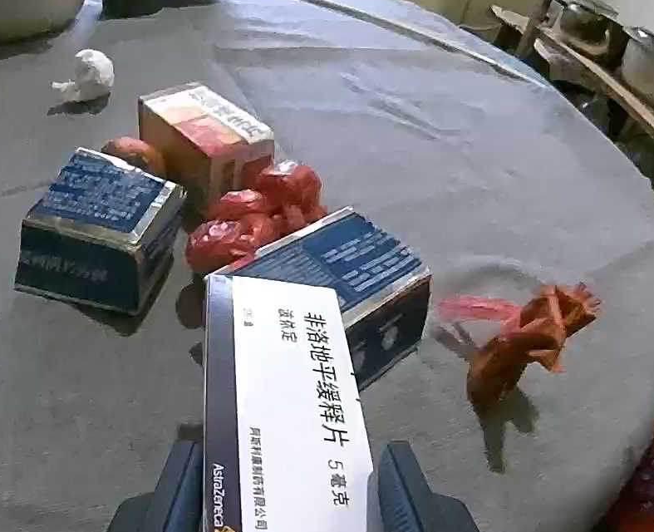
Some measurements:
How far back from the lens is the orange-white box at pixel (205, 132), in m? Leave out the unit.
0.275
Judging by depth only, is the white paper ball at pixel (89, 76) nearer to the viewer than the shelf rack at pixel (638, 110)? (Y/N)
Y
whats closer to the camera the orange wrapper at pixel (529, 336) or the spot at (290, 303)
spot at (290, 303)
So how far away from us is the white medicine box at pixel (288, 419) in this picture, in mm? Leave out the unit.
126
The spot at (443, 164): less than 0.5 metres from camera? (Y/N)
Y
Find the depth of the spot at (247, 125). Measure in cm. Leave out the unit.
28.8
